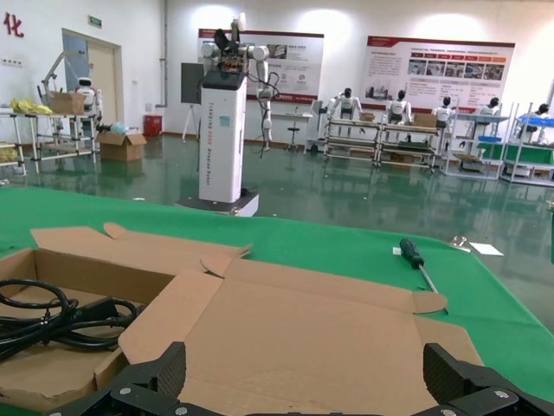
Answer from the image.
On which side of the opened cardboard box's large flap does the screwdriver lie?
On the right side
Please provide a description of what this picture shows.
The picture shows an open cardboard box holding black cables on a green-covered table beside a screwdriver, with a tall white robot, several humanoid robots and wall posters in the large room behind.
How distant is the point at (320, 333) from the spot at pixel (450, 330)? Reply in plain English.
About 0.17 metres apart.
Estimate how far the spot at pixel (493, 24) lies from the spot at pixel (444, 165) in the physical scene. Reply in plain English.
roughly 2.45 metres
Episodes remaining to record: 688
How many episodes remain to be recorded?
688 episodes
How far does the point at (320, 333) lie from the point of view of this shot? Reply in plain English.
Roughly 0.38 metres.
Give me the range from the camera to the spot at pixel (450, 330). Reply in plain English.
The camera is 0.41 metres from the spot at pixel (450, 330).
